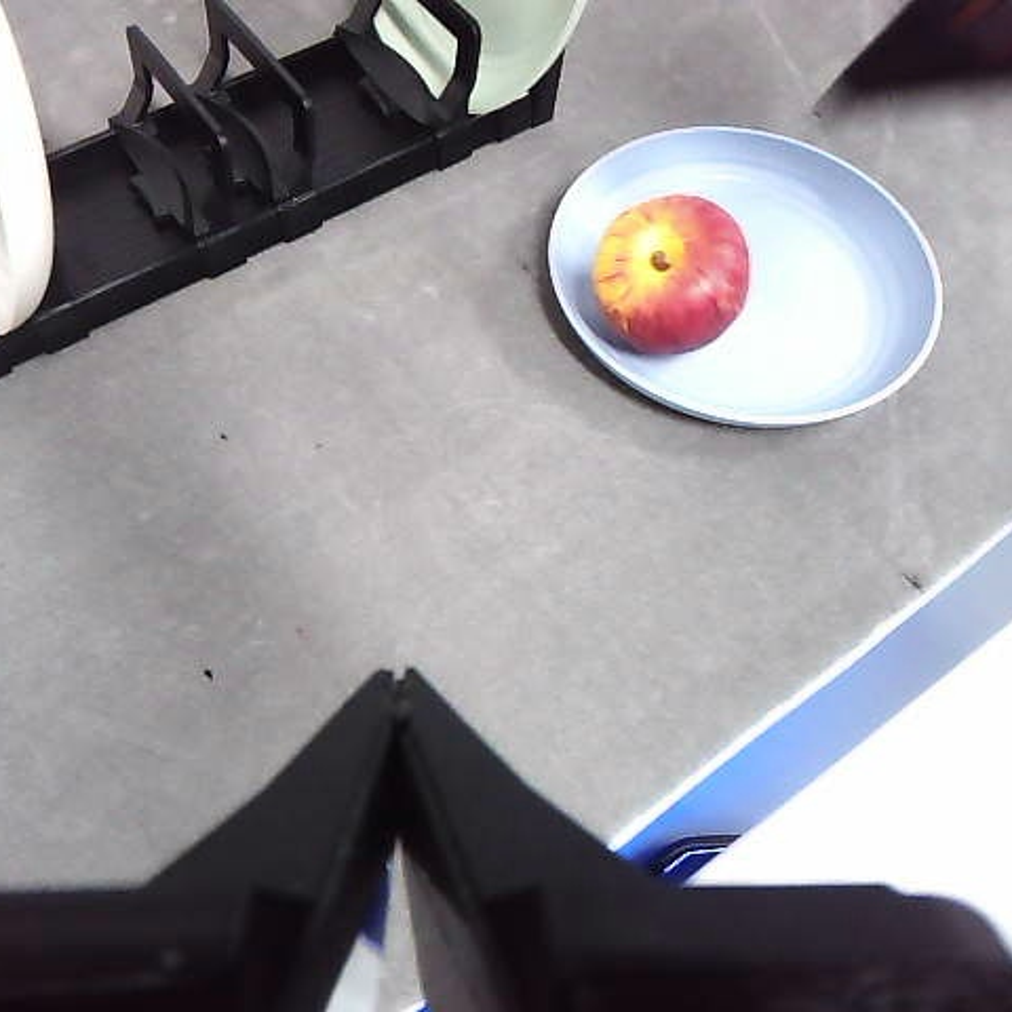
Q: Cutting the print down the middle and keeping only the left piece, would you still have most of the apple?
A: no
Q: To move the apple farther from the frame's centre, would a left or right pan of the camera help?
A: left
